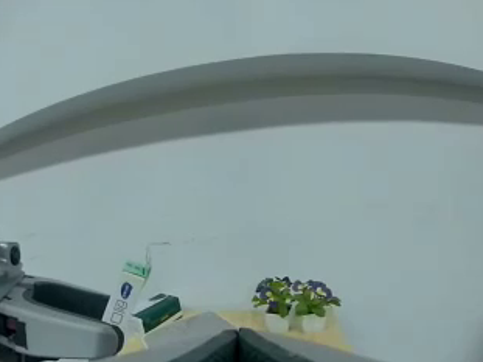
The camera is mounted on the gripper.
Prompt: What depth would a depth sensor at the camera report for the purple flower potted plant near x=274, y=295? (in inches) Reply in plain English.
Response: 23.0 inches from the camera.

